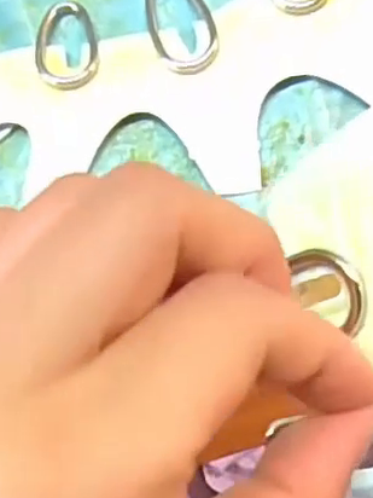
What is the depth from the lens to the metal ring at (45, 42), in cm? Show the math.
Opposite edges: (66, 1), (66, 90)
True size across the line of sight ≈ 2.8 cm
Size in the image = 90 − 1 = 89 px
Focal length ≈ 730 px
Distance from the camera = focal length × true size ÷ size in the image = 730 × 2.8 ÷ 89 = 23.0 cm
